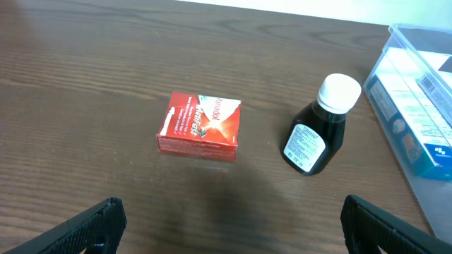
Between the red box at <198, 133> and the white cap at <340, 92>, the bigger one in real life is the red box.
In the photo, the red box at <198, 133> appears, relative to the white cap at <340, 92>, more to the left.
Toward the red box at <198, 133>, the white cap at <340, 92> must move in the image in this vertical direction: down.
